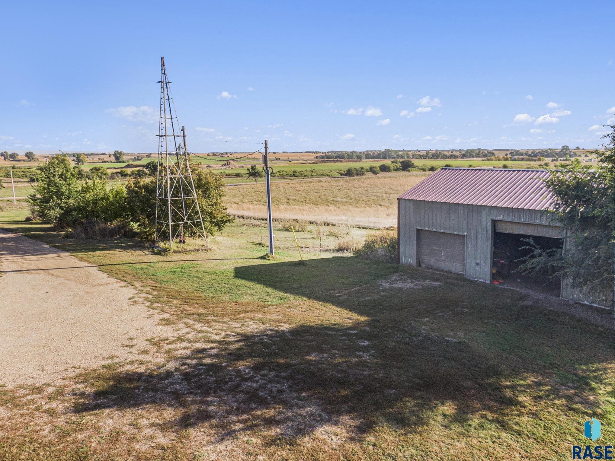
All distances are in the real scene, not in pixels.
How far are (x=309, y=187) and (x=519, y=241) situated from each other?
2145 inches

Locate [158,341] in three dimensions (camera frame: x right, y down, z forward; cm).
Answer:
(-376, 282, 1109)

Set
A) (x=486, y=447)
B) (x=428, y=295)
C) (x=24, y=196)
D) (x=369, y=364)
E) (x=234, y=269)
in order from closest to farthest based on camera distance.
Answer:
(x=486, y=447) → (x=369, y=364) → (x=428, y=295) → (x=234, y=269) → (x=24, y=196)

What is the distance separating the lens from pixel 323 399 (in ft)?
26.6

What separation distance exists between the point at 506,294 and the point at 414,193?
20.2 feet

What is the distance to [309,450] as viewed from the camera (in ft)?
22.0

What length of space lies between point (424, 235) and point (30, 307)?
601 inches

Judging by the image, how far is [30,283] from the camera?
17.3m

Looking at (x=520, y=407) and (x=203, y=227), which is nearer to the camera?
(x=520, y=407)

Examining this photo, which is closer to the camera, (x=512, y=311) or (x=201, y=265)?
(x=512, y=311)

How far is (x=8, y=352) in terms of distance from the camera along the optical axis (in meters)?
10.5

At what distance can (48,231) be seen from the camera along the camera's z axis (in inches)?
1244

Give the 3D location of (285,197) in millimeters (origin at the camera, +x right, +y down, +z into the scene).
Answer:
(-3250, -4844, 63751)

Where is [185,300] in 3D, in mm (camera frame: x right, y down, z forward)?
(-4165, 2414, 15017)

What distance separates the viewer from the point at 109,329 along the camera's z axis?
12.0 m

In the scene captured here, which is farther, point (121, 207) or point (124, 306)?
point (121, 207)

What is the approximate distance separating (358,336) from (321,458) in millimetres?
5228

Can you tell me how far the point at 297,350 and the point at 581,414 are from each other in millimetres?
5808

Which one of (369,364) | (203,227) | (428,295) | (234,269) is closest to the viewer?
(369,364)

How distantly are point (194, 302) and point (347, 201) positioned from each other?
47.7 metres

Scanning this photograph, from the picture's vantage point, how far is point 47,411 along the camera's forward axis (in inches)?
303

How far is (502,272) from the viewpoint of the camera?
18154mm

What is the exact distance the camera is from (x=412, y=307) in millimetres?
14249
